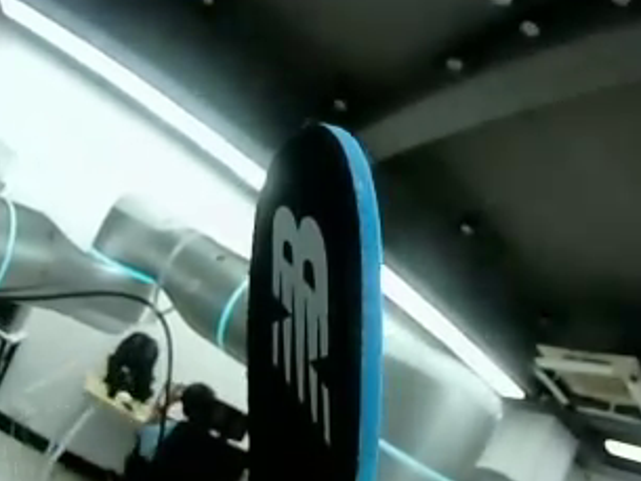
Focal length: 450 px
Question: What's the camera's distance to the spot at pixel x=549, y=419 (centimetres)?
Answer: 408.2 centimetres

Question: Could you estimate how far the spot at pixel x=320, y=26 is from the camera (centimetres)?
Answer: 273.4 centimetres

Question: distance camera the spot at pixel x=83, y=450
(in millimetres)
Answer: 2602 millimetres

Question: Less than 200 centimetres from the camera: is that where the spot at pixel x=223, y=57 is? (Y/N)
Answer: N

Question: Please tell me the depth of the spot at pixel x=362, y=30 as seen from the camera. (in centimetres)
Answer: 260.2 centimetres

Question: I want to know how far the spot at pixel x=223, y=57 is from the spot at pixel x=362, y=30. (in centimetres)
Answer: 108.7 centimetres

